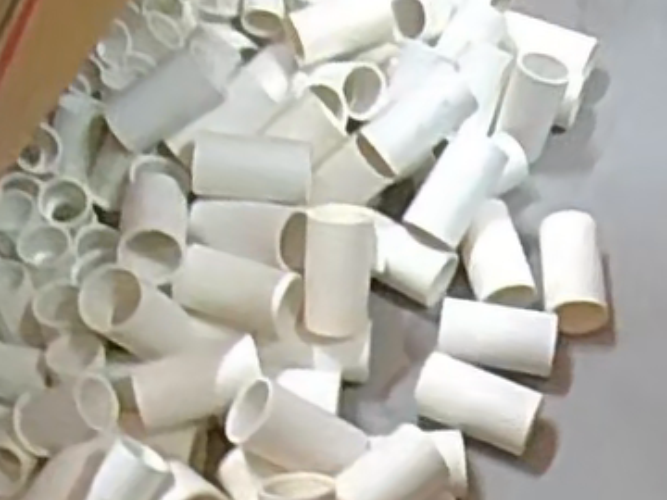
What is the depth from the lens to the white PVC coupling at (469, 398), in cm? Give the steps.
Edges: (417, 379), (535, 426)
Real size across the line of sight ≈ 5.8 cm
Size in pixels = sqrt((535 - 417)^2 + (426 - 379)^2) = 127 px
Focal length ≈ 1140 px
Depth = focal length * real size / size in pixels = 1140 * 5.8 / 127 = 52.1 cm
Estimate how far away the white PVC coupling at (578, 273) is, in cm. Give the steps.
Edges: (561, 209), (579, 337)
Real size across the line of sight ≈ 6.3 cm
Size in pixels = sqrt((579 - 561)^2 + (337 - 209)^2) = 129 px
Depth = focal length * real size / size in pixels = 1140 * 6.3 / 129 = 55.7 cm
